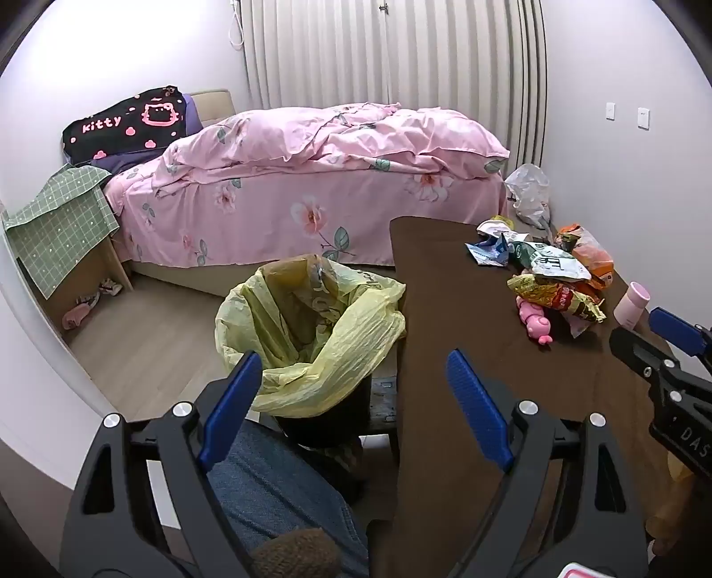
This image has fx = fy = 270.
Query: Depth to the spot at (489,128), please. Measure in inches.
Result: about 70.1 inches
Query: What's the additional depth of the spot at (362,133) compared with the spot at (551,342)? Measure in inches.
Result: about 13.6 inches
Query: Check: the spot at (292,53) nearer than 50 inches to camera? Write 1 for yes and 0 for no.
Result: 0
